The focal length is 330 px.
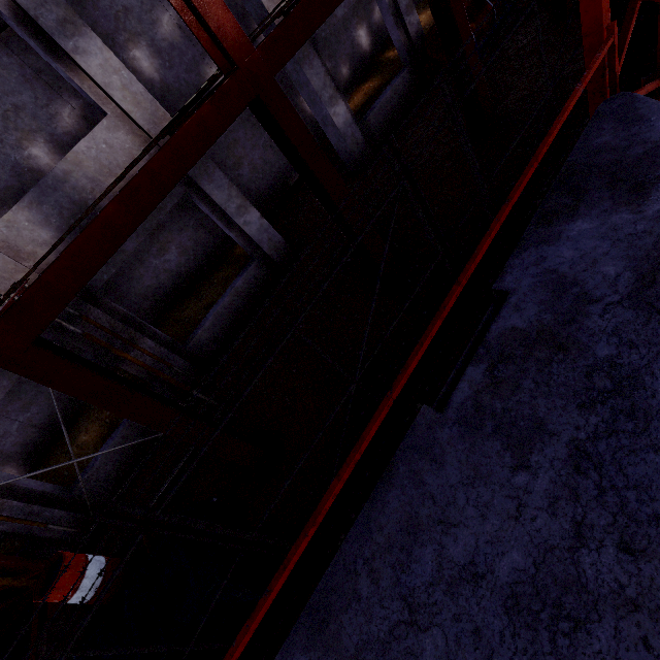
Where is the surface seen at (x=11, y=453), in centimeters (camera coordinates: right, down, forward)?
(-935, 362, 970)

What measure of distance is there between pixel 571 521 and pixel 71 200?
826 centimetres

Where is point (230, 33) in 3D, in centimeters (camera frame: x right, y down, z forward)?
(-110, -329, 366)

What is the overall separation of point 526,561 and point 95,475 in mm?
9073

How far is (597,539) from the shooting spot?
3.97 feet

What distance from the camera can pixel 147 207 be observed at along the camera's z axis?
3559 mm

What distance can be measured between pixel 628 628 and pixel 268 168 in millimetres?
13748

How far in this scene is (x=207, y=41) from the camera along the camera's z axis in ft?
12.6

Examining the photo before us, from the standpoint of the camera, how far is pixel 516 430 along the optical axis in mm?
1563

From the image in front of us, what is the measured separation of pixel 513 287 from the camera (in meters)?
2.01

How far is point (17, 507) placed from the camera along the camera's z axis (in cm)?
665

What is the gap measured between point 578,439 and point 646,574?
0.46 m

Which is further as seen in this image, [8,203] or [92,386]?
[8,203]

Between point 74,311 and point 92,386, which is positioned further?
point 74,311

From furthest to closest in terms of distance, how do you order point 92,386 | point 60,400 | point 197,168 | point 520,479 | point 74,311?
point 60,400 → point 197,168 → point 74,311 → point 92,386 → point 520,479

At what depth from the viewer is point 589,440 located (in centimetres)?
138

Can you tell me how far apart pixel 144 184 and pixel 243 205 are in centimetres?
478

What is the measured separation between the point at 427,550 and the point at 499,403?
0.77 meters

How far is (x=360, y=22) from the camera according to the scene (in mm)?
13336

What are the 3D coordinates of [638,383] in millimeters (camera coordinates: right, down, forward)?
(1306, 225, 1396)

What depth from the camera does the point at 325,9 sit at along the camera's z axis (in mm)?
4238

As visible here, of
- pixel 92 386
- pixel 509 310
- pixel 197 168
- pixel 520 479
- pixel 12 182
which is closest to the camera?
pixel 520 479
